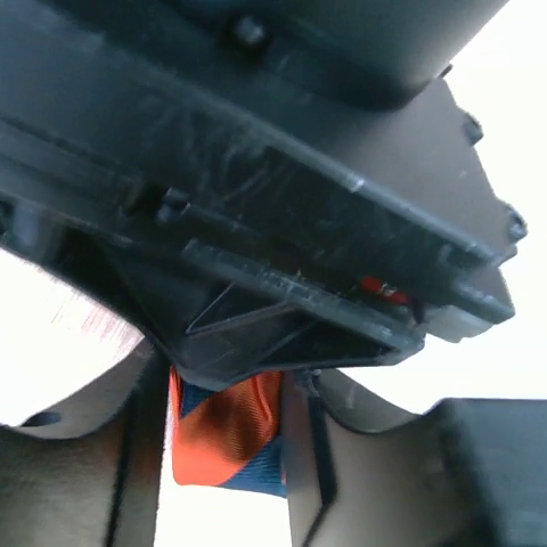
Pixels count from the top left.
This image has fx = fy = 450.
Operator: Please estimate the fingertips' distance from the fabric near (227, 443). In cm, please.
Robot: Distance is 3.9 cm.
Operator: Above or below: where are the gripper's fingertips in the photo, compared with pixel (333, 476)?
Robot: In the photo, the gripper's fingertips are above pixel (333, 476).
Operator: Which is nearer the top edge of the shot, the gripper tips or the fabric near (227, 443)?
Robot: The gripper tips are closer to the top edge than the fabric near (227, 443).
